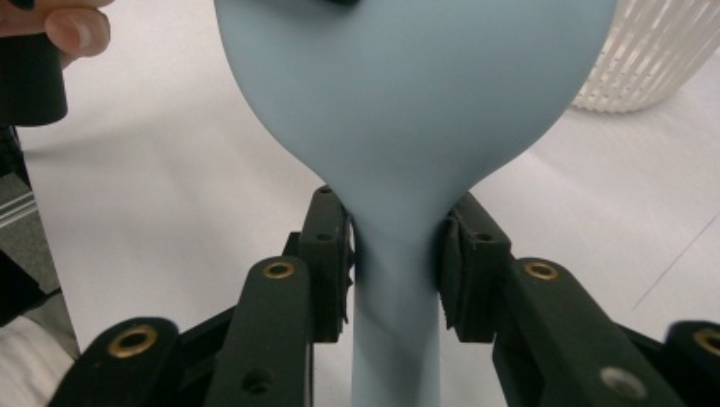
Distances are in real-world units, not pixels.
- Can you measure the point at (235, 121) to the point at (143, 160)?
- 6.3 centimeters
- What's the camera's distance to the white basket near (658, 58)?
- 19.9 centimeters
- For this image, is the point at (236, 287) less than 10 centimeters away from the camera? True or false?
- false
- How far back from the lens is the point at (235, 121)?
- 25.4 centimeters
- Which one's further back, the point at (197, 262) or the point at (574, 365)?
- the point at (197, 262)
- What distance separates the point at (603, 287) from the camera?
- 17.2 centimeters
